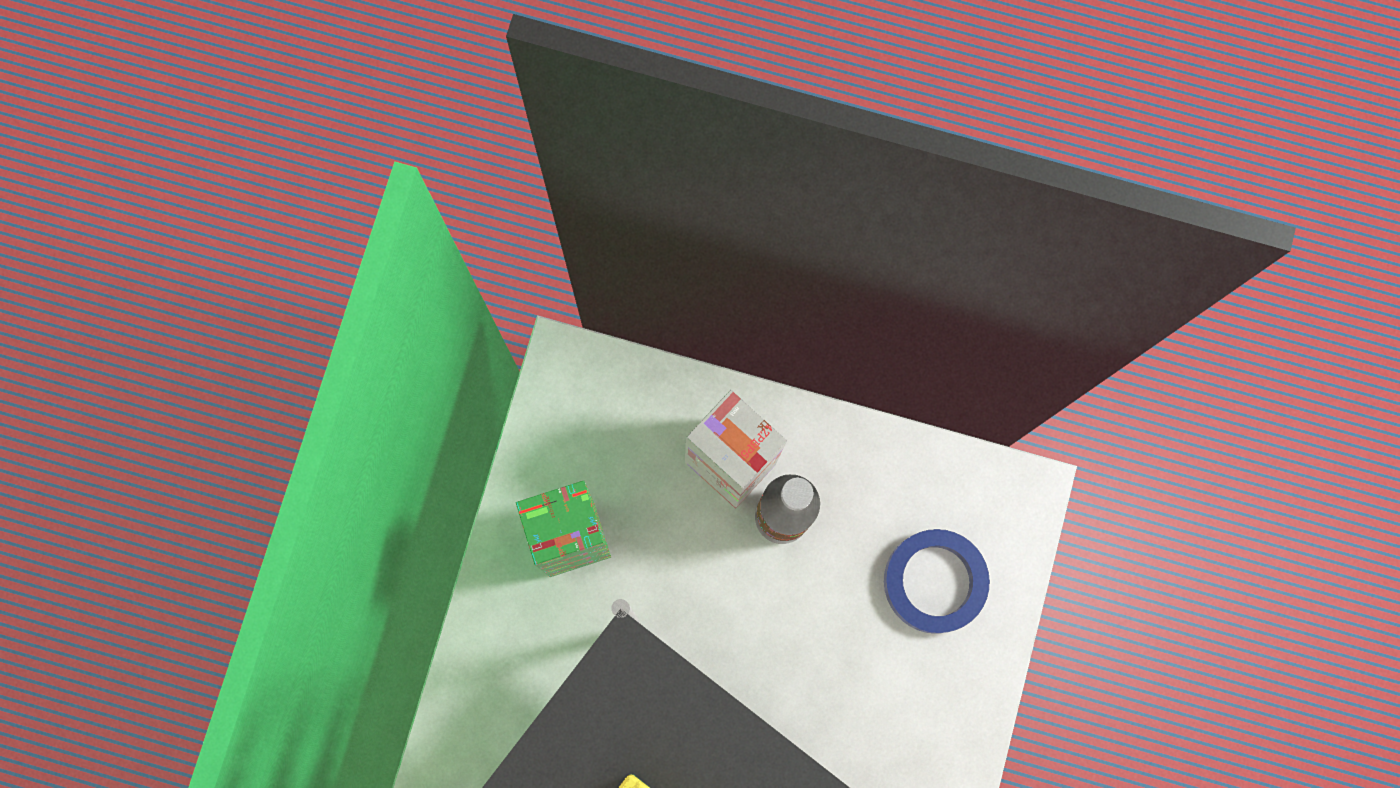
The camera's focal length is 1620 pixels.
Taking depth into account, the bottle located at (787,508) and the box located at (733,448) are 0.08 m apart.
The bottle located at (787,508) sits 1.58 m from the camera.
The actual distance between the spot at pixel (561,568) and the spot at pixel (1269,657) is close to 1.41 m.
The spot at pixel (922,617) and the spot at pixel (784,534) sit about 0.20 m from each other.
In camera coordinates, the box located at (733,448) has a depth of 1.60 m.
